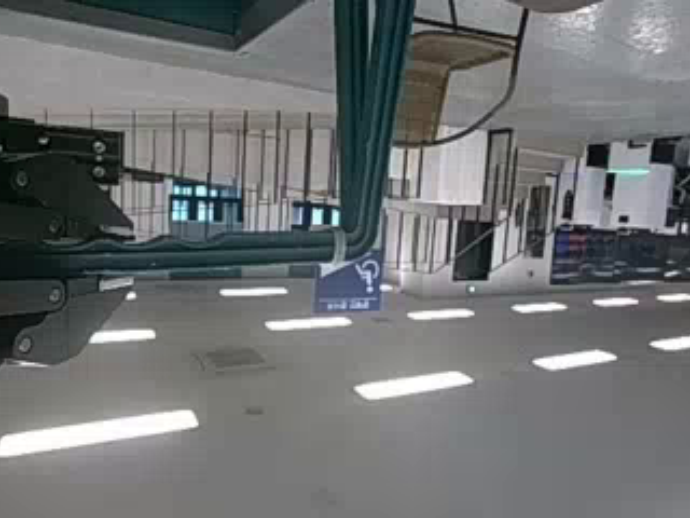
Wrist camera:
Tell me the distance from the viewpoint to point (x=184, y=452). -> Looks like 3.09 metres.
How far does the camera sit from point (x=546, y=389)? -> 4.32 metres from the camera.
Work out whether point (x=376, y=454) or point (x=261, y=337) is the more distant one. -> Point (x=261, y=337).
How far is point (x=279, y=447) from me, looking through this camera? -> It's 3.21 metres away.
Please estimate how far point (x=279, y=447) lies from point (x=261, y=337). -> I get 2.15 metres.
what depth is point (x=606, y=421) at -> Estimated at 3.77 metres.
